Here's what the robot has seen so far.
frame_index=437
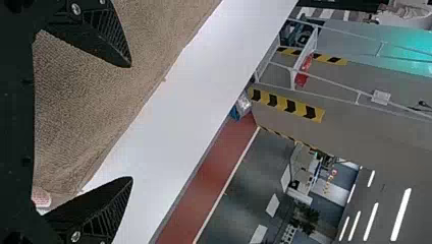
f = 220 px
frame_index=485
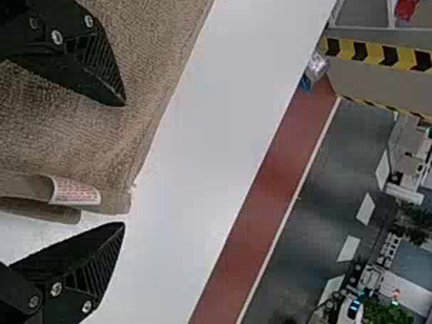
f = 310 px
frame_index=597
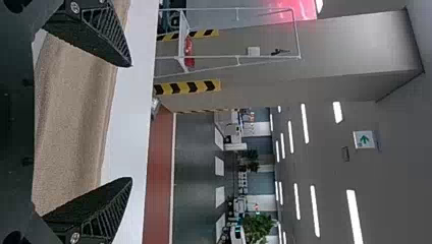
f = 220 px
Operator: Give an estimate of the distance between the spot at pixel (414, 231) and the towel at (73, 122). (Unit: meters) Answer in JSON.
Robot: {"estimate_m": 3.2}
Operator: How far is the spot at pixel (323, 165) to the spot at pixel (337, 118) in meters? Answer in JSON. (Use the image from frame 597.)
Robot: {"estimate_m": 1.5}
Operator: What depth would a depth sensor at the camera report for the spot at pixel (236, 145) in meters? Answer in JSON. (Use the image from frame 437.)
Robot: {"estimate_m": 2.8}
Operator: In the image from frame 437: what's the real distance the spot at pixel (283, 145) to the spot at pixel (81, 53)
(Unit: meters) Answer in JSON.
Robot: {"estimate_m": 5.1}
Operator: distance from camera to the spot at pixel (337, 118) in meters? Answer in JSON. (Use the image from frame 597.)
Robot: {"estimate_m": 4.0}
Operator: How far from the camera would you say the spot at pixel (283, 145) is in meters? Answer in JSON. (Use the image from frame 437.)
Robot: {"estimate_m": 5.0}
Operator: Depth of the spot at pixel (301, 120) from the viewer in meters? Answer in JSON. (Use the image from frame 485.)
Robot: {"estimate_m": 2.5}
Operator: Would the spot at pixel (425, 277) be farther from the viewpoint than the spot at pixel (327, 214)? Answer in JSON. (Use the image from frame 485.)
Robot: {"estimate": true}
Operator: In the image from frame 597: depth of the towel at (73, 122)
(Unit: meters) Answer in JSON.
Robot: {"estimate_m": 0.3}
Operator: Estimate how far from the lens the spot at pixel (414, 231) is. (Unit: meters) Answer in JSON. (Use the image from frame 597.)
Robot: {"estimate_m": 2.3}
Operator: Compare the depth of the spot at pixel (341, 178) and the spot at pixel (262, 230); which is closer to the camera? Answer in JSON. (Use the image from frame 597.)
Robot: {"estimate": "spot at pixel (341, 178)"}
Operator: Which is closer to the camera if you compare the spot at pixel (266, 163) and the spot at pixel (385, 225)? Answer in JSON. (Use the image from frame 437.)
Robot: {"estimate": "spot at pixel (266, 163)"}
